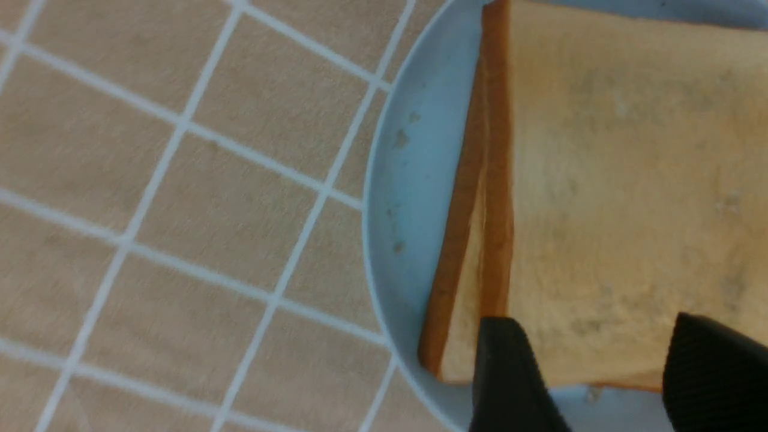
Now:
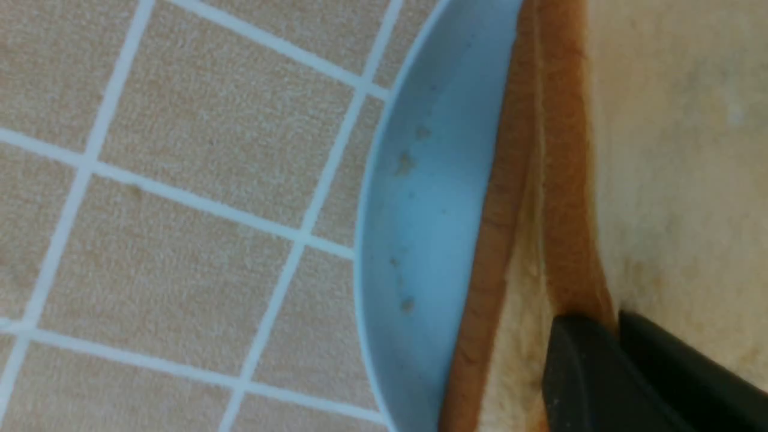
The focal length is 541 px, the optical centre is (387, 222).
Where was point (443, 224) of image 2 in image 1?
[429, 187]
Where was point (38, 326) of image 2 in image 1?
[135, 240]
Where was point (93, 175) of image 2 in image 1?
[186, 131]
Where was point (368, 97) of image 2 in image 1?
[378, 89]
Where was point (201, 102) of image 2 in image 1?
[264, 86]
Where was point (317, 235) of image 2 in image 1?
[336, 188]
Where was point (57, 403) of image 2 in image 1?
[141, 299]
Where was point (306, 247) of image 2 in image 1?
[328, 197]
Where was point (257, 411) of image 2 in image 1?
[284, 323]
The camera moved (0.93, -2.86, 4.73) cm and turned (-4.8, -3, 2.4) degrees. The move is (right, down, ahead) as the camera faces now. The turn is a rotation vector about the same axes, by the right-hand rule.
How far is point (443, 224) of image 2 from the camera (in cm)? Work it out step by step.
In image 1: (429, 187)
Lens distortion: small
Corrected for the turn = (429, 187) rotated by (4.8, 3, -2.4) degrees = (456, 138)
Parallax in y = 138 - 224 = -86 px
Pixels from centre = 138 - 222 = -84 px
Depth = (focal length × move down - pixels from centre × move ahead) / parallax = (541 × (-2.86) - (-84) × 4.73) / (-86) = (-1547.26 - (-397.32)) / (-86) = -1149.94 / (-86) = 13.4 cm
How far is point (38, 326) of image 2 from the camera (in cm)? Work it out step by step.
In image 1: (135, 240)
Lens distortion: small
Corrected for the turn = (135, 240) rotated by (4.8, 3, -2.4) degrees = (169, 204)
Parallax in x = 169 - 38 = 131 px
Pixels from centre = 169 - 387 = -218 px
Depth = (focal length × move right - pixels from centre × move ahead) / parallax = (541 × 0.93 - (-218) × 4.73) / 131 = (503.13 - (-1031.14)) / 131 = 1534.27 / 131 = 11.7 cm
